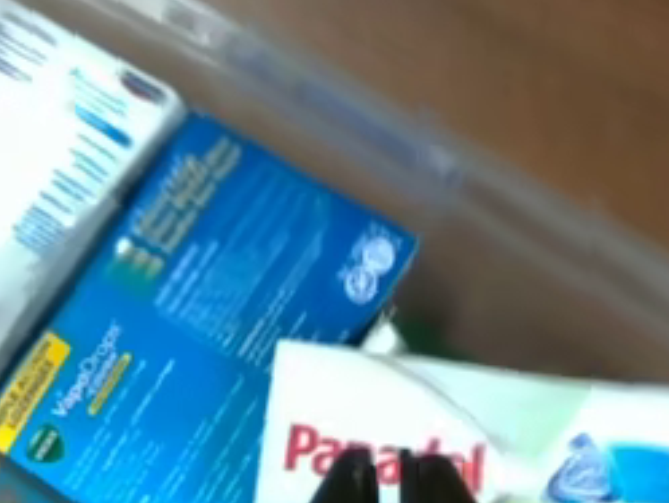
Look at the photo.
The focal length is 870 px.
Figure out whether point (372, 439) or the blue box at (194, 348) is nearer the camera.
Answer: Point (372, 439).
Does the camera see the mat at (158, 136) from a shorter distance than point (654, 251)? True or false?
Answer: Not in view.
Give the pixel coordinates of a white Panadol box.
Answer: (595, 469)
What's the z-distance of point (14, 496) from the camera?
Answer: About 286 millimeters.
